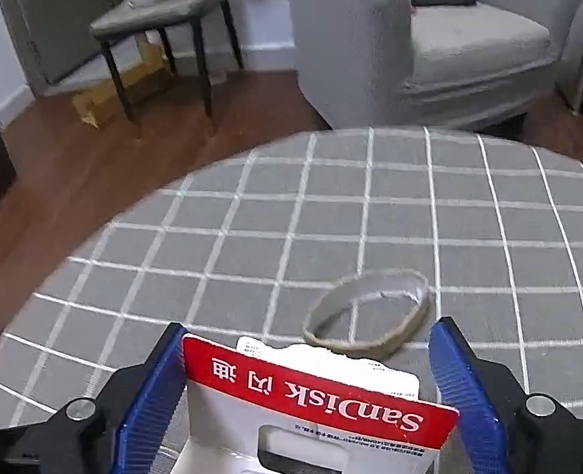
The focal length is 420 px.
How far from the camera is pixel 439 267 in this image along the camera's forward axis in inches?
8.14

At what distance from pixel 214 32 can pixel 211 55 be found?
0.110m

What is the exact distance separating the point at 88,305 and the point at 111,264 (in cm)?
3.1

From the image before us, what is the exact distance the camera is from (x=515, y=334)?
0.566 feet

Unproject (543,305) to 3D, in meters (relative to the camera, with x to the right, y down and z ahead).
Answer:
(0.127, 0.036, 0.180)

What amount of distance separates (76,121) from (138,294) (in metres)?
1.703

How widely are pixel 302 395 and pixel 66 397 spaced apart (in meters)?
0.147

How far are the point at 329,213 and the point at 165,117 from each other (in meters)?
1.364

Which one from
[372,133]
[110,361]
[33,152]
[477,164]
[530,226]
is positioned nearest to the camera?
[110,361]

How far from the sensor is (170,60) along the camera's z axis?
155.7 centimetres

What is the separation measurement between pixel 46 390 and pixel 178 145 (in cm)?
120.0

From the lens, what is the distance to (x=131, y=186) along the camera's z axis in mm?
1181

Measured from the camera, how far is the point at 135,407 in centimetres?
7.7

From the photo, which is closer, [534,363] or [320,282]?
[534,363]

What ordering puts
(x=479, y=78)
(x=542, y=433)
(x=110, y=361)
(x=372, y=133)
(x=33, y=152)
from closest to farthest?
(x=542, y=433)
(x=110, y=361)
(x=372, y=133)
(x=479, y=78)
(x=33, y=152)

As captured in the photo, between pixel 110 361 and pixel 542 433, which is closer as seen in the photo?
pixel 542 433

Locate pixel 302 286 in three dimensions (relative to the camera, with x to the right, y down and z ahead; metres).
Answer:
(0.006, 0.026, 0.211)

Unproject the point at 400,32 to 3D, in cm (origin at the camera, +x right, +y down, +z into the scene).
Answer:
(20.0, -37.8, 68.3)

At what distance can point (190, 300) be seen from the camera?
213mm

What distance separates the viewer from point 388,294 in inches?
7.87

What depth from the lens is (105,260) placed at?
0.241 metres

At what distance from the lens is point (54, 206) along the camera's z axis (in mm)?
1177

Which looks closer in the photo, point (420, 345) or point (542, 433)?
point (542, 433)
